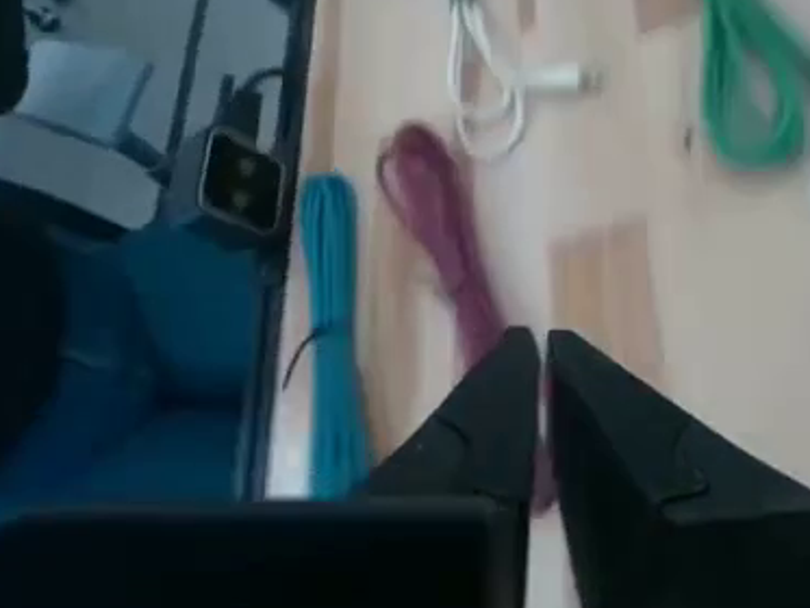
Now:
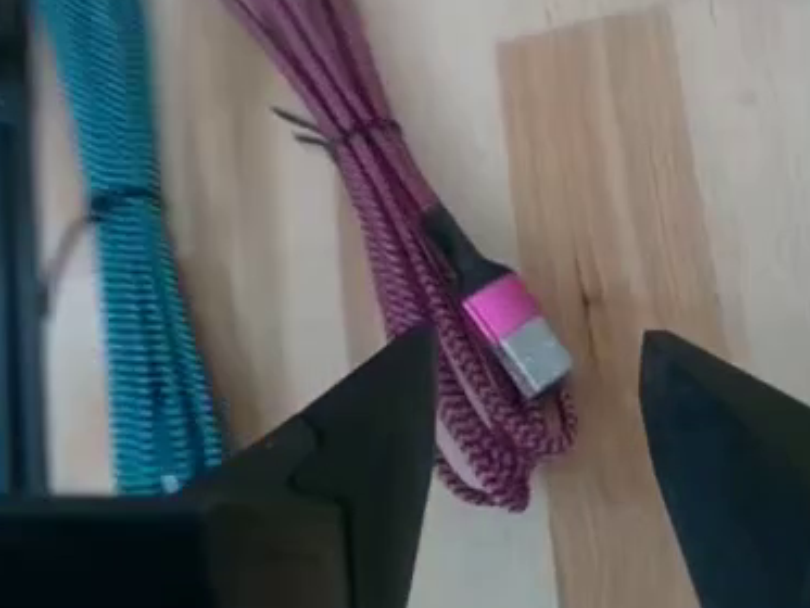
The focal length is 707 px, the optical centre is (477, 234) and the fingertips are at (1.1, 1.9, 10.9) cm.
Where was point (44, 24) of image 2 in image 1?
[300, 230]
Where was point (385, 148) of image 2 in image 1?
[479, 298]
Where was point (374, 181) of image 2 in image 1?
[473, 319]
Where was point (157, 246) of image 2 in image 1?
[349, 355]
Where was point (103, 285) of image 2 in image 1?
[314, 379]
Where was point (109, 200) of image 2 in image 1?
[327, 326]
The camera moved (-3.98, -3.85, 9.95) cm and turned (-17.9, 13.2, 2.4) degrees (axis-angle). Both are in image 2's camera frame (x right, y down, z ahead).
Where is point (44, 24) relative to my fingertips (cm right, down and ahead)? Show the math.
In image 1: (300, 230)
Lens distortion: too large to triangulate
Estimated depth: about 21.0 cm
Right of the camera: about -13.0 cm
Down from the camera: about -6.3 cm
From the fingertips = (right, down, depth) - fingertips = (-13.0, -6.3, 21.0) - (1.1, 1.9, 10.9) = (-14.1, -8.2, 10.1) cm
Would closing now pinch that exact spot? no
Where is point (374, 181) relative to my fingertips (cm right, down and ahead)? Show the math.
In image 1: (473, 319)
Lens distortion: small
Corrected for the turn = (473, 319) rotated by (17.9, -13.2, -2.4) degrees = (304, 98)
Disparity in y = 98 - 181 = -83 px
Pixels from centre = 98 - 234 = -136 px
Depth = (focal length * move down - pixels from centre * move ahead) / disparity = (707 * (-3.85) - (-136) * 9.95) / (-83) = (-2721.95 - (-1353.2)) / (-83) = -1368.75 / (-83) = 16.5 cm
Right of the camera = (x - centre x) * depth / focal length = (374 - 477) * 16.5 / 707 = -2.4 cm
Down from the camera = (y - centre y) * depth / focal length = (181 - 234) * 16.5 / 707 = -1.2 cm
From the fingertips = (right, down, depth) - fingertips = (-2.4, -1.2, 16.5) - (1.1, 1.9, 10.9) = (-3.5, -3.1, 5.6) cm
Would closing now pinch that exact spot? no
